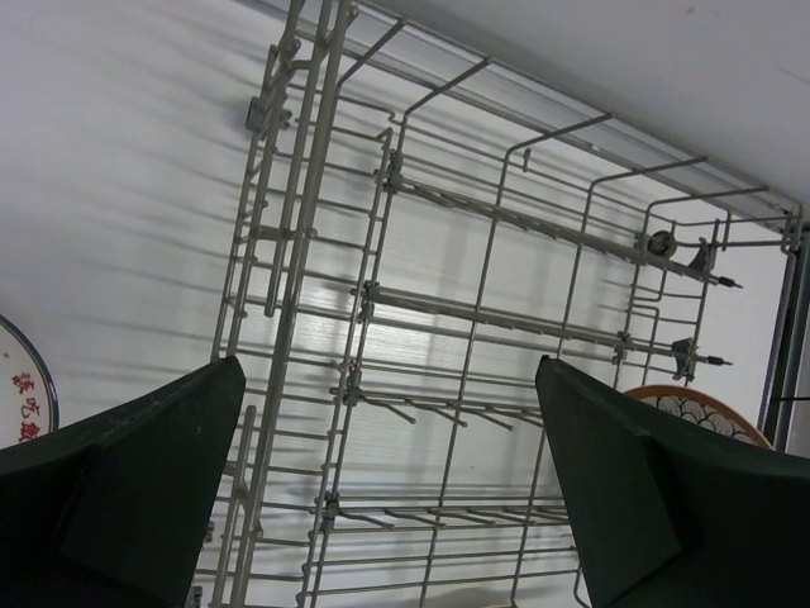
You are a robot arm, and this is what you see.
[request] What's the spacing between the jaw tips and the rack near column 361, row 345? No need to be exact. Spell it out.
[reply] thirty centimetres
